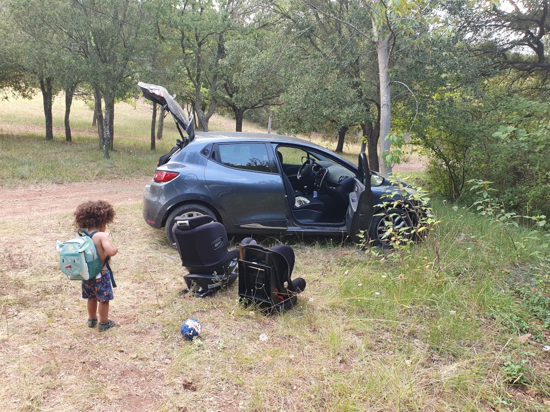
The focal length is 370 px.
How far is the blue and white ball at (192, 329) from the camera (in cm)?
324.8
